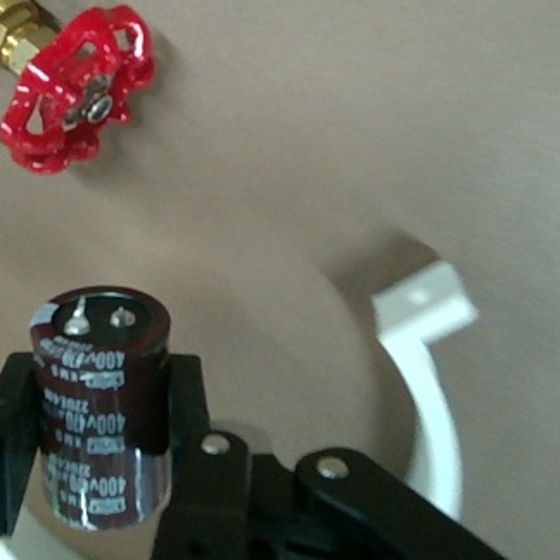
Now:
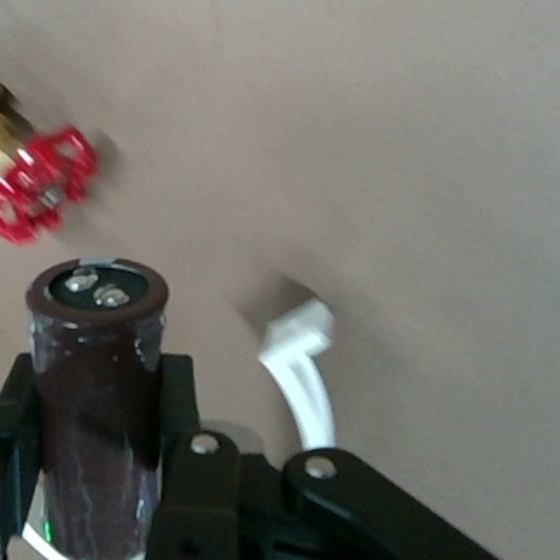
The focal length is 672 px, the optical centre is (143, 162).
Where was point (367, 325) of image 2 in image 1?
[501, 297]
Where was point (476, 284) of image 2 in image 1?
out of view
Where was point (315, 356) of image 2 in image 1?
[427, 339]
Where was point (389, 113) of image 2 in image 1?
out of view
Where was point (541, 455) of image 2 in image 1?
out of view
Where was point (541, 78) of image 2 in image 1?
out of view
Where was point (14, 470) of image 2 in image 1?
on the gripper
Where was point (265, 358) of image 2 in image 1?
[384, 337]
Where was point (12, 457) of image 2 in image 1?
on the gripper
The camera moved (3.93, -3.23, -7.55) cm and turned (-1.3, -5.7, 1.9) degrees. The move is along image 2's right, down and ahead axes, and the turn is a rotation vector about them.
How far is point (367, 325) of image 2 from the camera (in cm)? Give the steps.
In image 1: (501, 297)
Lens distortion: small
Without the rotation = (501, 297) rotated by (1.3, 5.7, -1.9) degrees = (595, 275)
Shift in x = 595 - 367 = 228 px
Pixels from centre = 595 - 143 = 452 px
Depth = (focal length × move right - pixels from centre × move ahead) / shift = (672 × 3.93 - 452 × (-7.55)) / 228 = (2640.96 - (-3412.6)) / 228 = 6053.56 / 228 = 26.6 cm
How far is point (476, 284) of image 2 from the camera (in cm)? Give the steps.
In image 1: out of view, so can't triangulate
Estimated depth ≈ 24.8 cm
